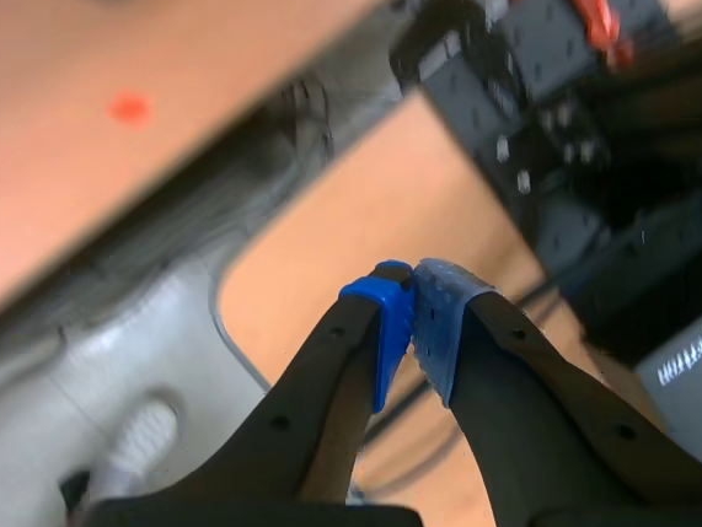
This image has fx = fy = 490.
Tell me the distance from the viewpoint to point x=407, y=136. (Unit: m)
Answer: 0.377 m
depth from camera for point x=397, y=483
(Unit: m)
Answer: 0.418 m
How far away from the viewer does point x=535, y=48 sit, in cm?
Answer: 35.7 cm
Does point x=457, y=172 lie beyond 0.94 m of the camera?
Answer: nope
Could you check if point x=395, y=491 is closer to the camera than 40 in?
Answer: yep
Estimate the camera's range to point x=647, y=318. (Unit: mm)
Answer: 369 mm
